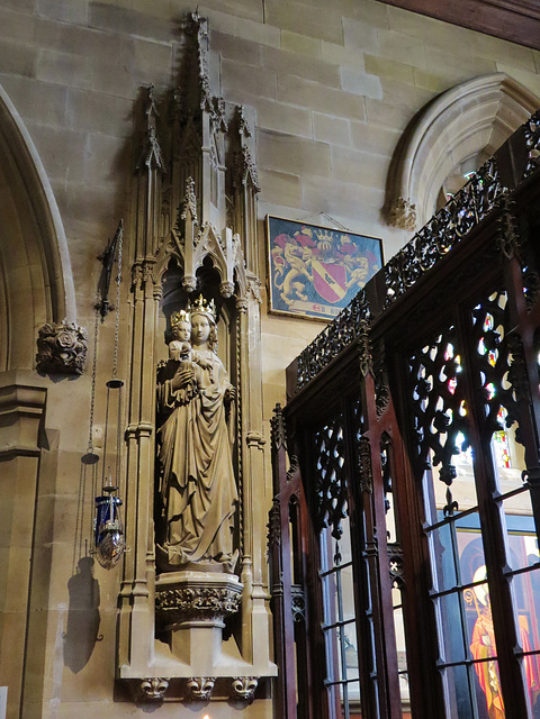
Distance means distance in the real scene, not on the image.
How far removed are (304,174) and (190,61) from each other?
2.00m

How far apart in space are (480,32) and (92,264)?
7631 mm

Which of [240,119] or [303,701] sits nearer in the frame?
[303,701]

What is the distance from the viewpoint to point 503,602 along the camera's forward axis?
5691 millimetres

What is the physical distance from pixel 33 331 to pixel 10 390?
2.36 ft

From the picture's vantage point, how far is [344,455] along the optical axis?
823 cm

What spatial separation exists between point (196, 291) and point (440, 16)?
655 centimetres

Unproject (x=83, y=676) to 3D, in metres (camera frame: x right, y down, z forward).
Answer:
(-1.66, 2.83, 7.78)

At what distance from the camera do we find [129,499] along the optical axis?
333 inches

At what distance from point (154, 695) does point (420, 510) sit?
2.96 m

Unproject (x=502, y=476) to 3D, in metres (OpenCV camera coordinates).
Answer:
(2.89, 1.46, 10.85)

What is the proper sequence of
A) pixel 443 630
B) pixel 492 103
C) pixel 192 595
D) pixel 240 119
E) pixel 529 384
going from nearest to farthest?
pixel 529 384 → pixel 443 630 → pixel 192 595 → pixel 240 119 → pixel 492 103

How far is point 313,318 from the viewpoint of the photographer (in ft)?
33.8

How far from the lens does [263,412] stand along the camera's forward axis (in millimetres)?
9555

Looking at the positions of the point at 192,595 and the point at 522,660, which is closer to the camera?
the point at 522,660

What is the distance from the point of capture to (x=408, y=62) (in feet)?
41.5

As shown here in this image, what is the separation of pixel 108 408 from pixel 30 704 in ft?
9.39

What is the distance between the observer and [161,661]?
26.0ft

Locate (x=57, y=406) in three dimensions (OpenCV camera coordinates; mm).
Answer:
(-2131, 469, 8773)

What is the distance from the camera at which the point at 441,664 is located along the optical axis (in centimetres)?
655

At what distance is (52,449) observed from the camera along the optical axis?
858 cm

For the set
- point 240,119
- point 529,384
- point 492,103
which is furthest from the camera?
point 492,103

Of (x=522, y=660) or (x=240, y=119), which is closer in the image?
(x=522, y=660)
